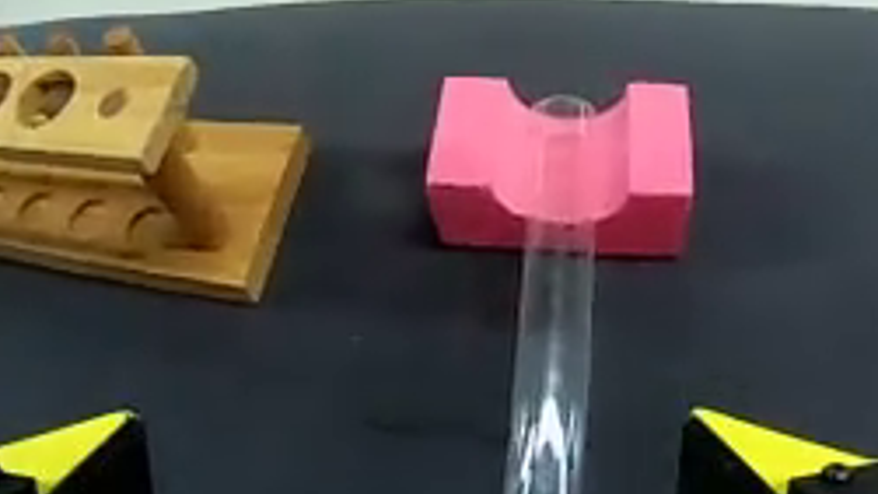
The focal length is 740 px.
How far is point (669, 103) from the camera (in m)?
0.22
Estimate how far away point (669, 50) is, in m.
0.28
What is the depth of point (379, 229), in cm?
25.5
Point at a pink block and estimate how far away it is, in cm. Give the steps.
Pixel: (638, 162)
Edges: (428, 161), (690, 171)
Size in pixels = sqrt((690 - 428)^2 + (171 - 161)^2) = 262 px
Actual size ≈ 7.7 cm
Depth = focal length * actual size / size in pixels = 740 * 7.7 / 262 = 21.7 cm
